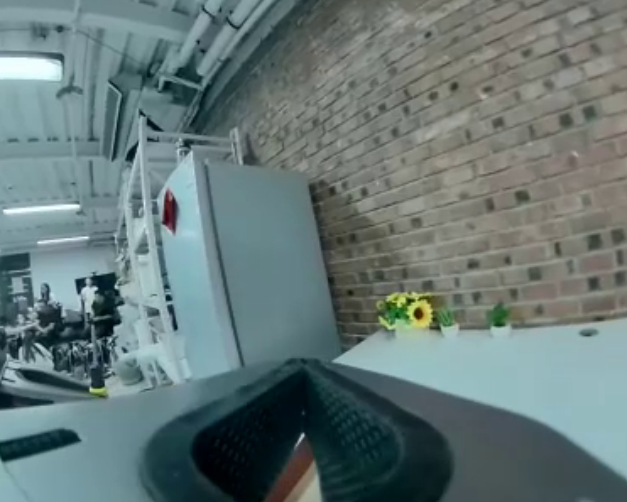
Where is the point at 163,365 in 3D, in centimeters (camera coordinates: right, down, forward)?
(-94.6, 73.9, 140.7)

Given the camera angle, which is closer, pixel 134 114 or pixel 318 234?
pixel 318 234

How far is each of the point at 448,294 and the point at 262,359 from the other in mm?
681

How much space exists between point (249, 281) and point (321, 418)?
0.79 m

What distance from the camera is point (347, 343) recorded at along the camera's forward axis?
3.901 ft

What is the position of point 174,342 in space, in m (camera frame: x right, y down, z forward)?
(-0.652, 0.438, 1.086)

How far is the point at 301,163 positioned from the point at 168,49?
1.64 metres

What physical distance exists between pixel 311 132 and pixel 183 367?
4.281ft

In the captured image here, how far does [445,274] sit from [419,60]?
2.557ft

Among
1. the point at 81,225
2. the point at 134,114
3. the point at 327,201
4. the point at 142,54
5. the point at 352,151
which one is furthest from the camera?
the point at 81,225

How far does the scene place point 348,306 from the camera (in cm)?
115.4

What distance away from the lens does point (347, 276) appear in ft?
3.74

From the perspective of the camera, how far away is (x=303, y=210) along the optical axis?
3.619 ft

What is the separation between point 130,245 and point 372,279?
188.0cm

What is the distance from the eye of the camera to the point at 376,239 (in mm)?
1014

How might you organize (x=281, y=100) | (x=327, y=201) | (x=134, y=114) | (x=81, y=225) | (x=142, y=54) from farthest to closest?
(x=81, y=225), (x=134, y=114), (x=142, y=54), (x=281, y=100), (x=327, y=201)

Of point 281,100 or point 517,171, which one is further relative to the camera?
point 281,100

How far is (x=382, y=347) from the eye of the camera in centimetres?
84.5

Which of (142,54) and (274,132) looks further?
(142,54)

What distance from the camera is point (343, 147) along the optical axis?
3.467 feet

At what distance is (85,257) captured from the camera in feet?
13.72

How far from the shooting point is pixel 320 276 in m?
1.11

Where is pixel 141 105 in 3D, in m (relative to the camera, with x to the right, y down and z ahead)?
(-1.390, -1.173, 1.643)
